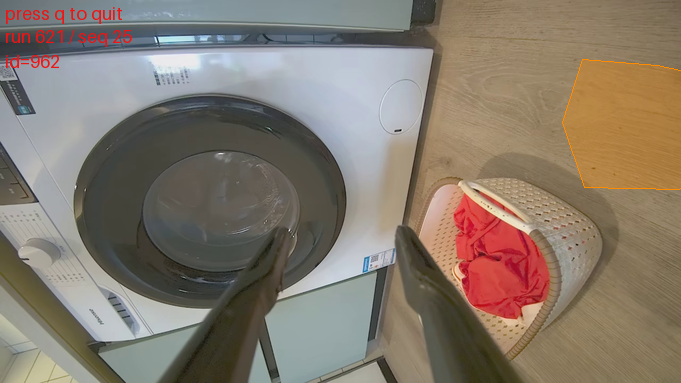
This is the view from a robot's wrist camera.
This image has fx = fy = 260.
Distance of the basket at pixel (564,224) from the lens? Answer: around 315mm
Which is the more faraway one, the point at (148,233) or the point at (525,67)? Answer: the point at (148,233)
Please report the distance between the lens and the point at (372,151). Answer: around 603mm
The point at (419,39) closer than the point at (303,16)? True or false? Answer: false
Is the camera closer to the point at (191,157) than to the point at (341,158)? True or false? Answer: true
